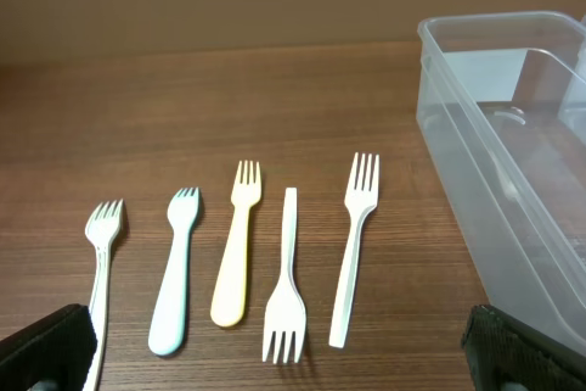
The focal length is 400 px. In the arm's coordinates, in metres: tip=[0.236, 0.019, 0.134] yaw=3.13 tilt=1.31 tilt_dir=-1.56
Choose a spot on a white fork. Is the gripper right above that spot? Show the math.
White fork: at (361, 196)
Going straight down, the gripper lands: below the image
Error right in the image ≈ 0.057 m
Error up in the image ≈ 0.197 m
Image right, in the arm's axes = (cos(yaw), sin(yaw)) = (cos(3.13), sin(3.13)) = (-1.000, 0.012)
Image up, in the arm's axes = (-sin(yaw), cos(yaw)) = (-0.012, -1.000)
Move = error right · image right + error up · image up = 0.057 · (-1.000, 0.012) + 0.197 · (-0.012, -1.000) = (-0.059, -0.196) m
Goal = tip + move = (0.236, 0.019) + (-0.059, -0.196) = (0.177, -0.177) m
Distance to move = √((-0.059)² + (-0.196)²) = 0.205 m
Lined up (within 0.02 m)? 0.205 ≥ 0.02, so no
